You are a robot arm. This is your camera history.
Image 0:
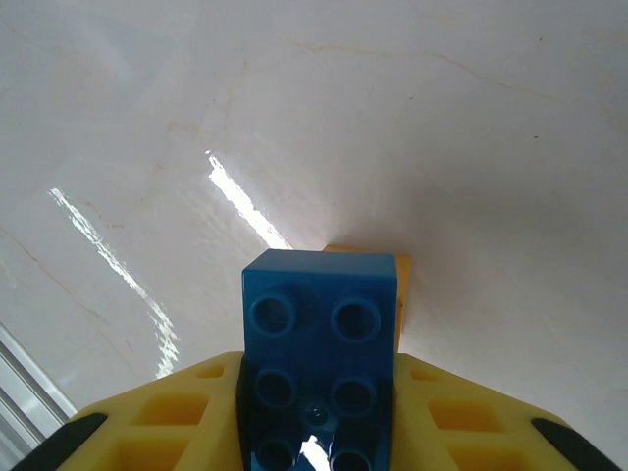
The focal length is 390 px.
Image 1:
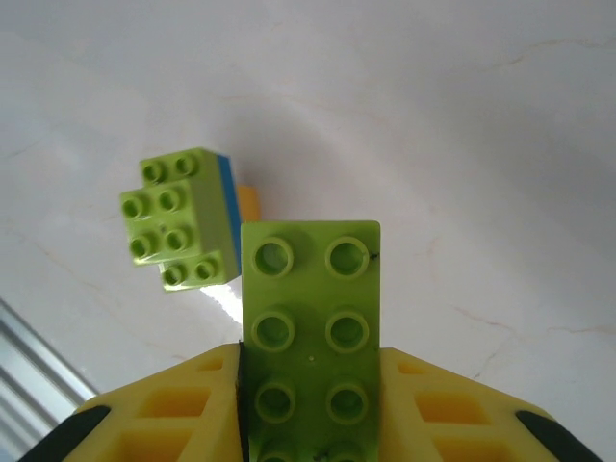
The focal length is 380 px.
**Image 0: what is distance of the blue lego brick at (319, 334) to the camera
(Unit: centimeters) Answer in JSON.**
{"answer_cm": 7.6}

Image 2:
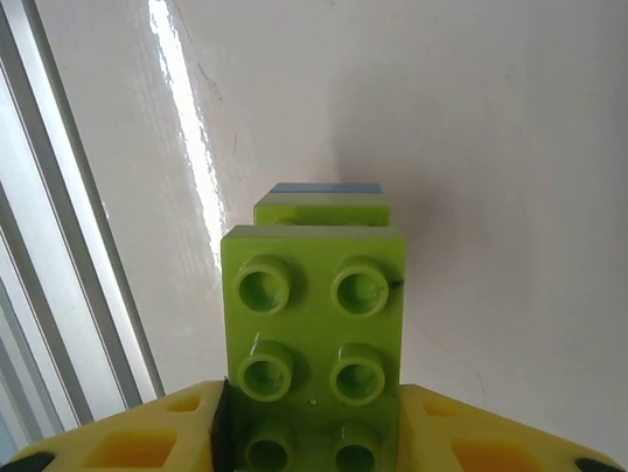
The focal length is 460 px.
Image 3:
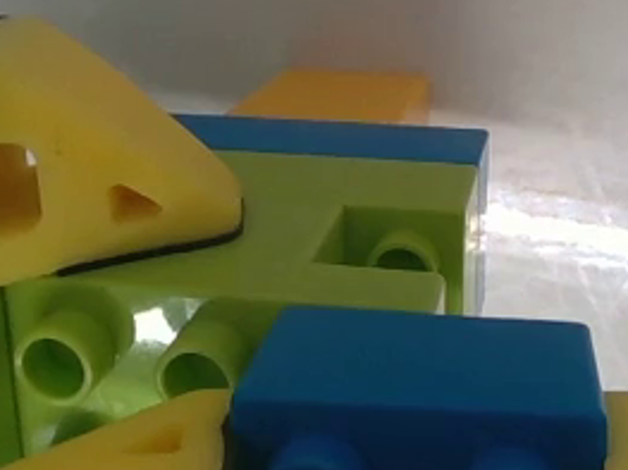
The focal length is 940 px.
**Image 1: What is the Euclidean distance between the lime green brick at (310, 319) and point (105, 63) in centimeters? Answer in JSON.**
{"answer_cm": 25.9}

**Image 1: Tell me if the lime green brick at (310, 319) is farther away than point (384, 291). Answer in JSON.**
{"answer": false}

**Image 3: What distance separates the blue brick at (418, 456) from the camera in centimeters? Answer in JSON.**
{"answer_cm": 7.9}

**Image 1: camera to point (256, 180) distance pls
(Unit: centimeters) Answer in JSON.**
{"answer_cm": 24.5}

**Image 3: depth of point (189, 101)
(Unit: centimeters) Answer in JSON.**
{"answer_cm": 20.9}

